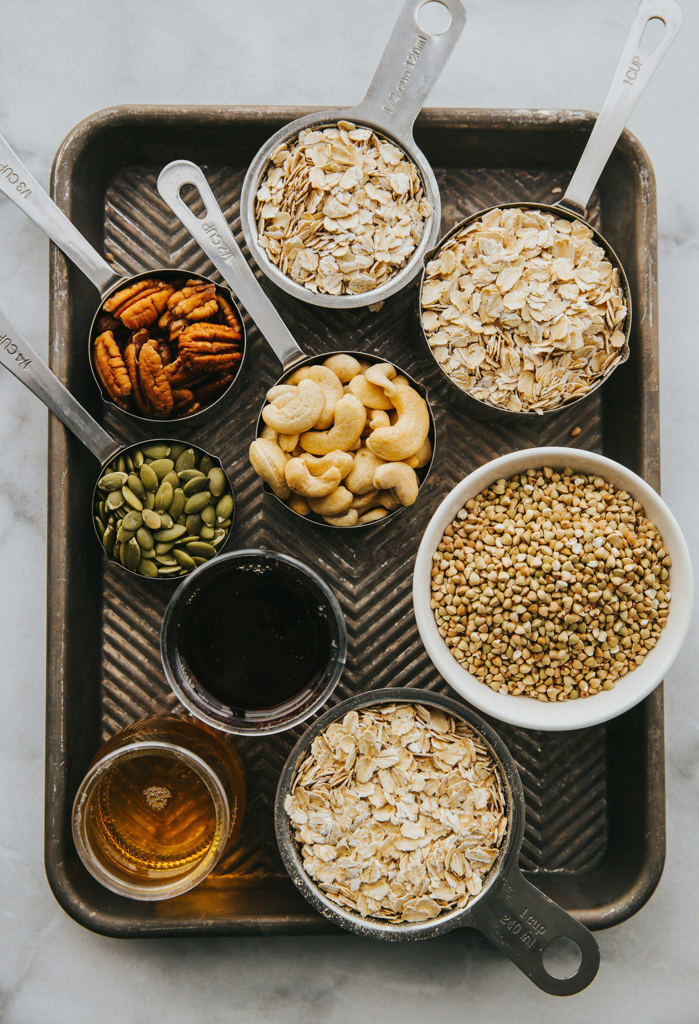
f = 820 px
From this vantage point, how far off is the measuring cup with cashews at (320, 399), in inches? 11.9 inches.
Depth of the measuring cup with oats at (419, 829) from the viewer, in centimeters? 28.9 centimeters.
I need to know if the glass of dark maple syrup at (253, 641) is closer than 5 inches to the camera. No.
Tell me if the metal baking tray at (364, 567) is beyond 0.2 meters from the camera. Yes.
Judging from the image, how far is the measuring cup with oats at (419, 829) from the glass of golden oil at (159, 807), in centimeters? 9.6 centimeters.
